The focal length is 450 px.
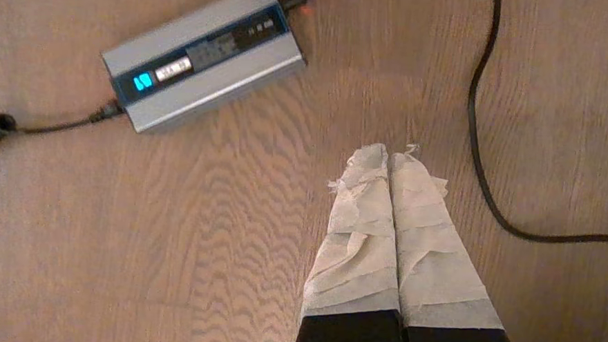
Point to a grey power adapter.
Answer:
(204, 59)

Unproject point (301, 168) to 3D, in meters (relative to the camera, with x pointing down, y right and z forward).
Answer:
(-0.003, -0.002, 0.561)

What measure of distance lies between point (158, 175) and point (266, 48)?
8.33 inches

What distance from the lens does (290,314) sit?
571mm

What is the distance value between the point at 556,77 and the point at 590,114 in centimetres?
6.1

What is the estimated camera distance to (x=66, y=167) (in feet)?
1.949

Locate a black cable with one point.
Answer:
(474, 133)

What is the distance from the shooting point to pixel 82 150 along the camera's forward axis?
1.937ft

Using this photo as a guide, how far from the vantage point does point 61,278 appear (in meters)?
0.603

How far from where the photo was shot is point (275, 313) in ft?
1.883

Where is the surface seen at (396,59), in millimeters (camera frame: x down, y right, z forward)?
(-137, 113, 543)

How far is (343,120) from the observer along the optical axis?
0.554m

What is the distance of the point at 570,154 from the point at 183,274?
0.507m

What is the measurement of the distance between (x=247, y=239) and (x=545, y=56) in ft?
1.414

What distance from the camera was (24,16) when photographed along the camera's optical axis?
0.591m

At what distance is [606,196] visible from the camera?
1.716 feet
